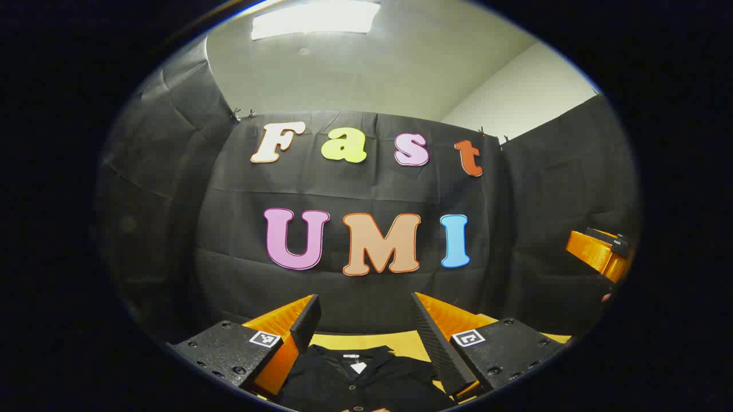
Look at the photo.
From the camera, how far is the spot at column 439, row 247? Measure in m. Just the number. 0.738
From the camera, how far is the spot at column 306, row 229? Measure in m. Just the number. 0.720
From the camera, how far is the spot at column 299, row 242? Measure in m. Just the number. 0.705
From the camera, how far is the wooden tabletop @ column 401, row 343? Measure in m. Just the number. 0.509
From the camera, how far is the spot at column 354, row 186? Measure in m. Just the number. 0.785
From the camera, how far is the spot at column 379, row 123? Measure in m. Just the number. 0.891
